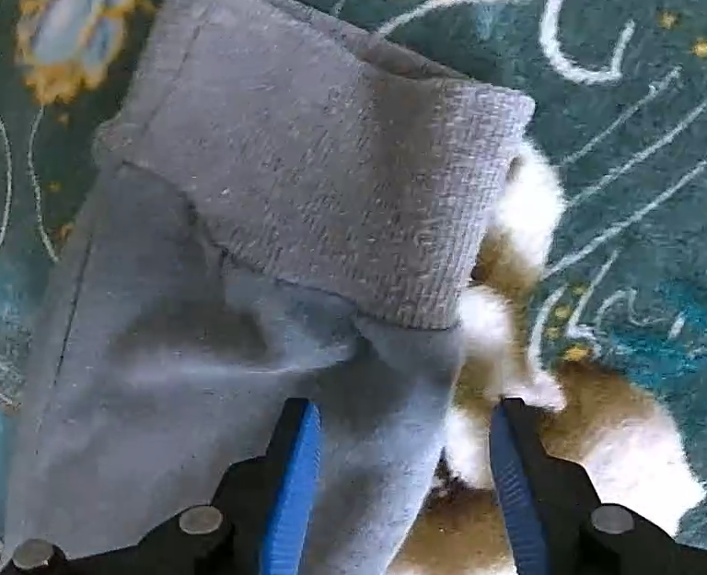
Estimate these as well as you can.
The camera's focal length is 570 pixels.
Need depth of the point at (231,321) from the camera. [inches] 6.3 inches, roughly.
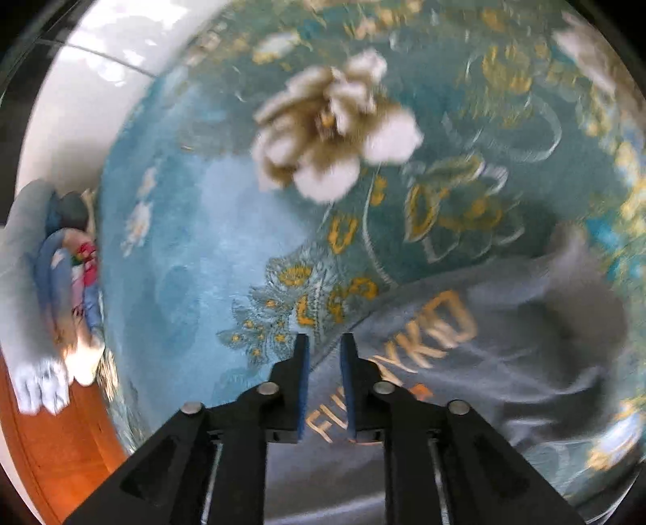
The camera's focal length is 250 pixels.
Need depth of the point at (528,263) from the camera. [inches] 4.2 inches, roughly.
